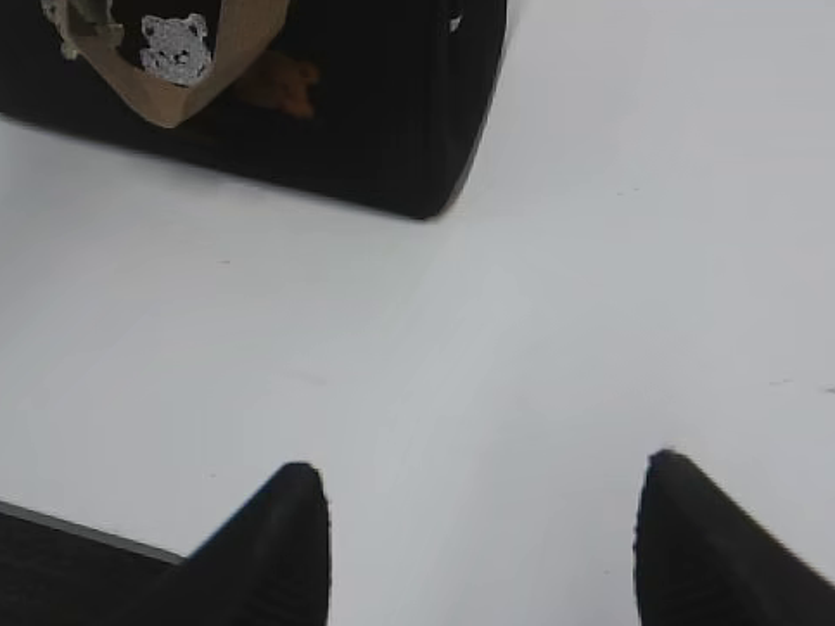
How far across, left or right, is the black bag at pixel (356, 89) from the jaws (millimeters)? I'd say 52 millimeters left.
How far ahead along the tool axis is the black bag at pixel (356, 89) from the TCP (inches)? 11.3 inches in the pointing direction.
